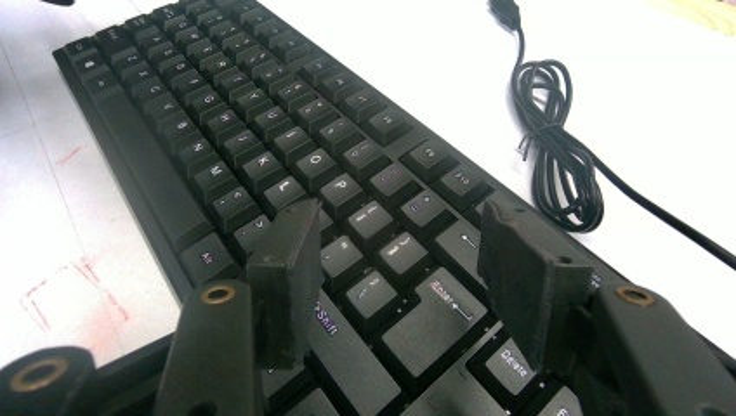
<question>Which is closest to the camera between pixel (228, 295) and pixel (342, 111)?</question>
<answer>pixel (228, 295)</answer>
<question>Of pixel (483, 65) and pixel (665, 279), which lies nearer to the camera?</question>
<answer>pixel (665, 279)</answer>
<question>What's the range from the camera to pixel (547, 111)?</question>
<answer>206mm</answer>
<question>How far from the camera would you say pixel (148, 35) is?</question>
<answer>233mm</answer>
<question>the depth at pixel (486, 23)?</question>
<answer>269mm</answer>
<question>If you stretched a string from pixel (148, 35) straight to pixel (483, 65), how long would it be?</question>
<answer>211mm</answer>
<question>Estimate the distance that separates pixel (342, 111) and pixel (547, 111).</question>
<answer>112mm</answer>
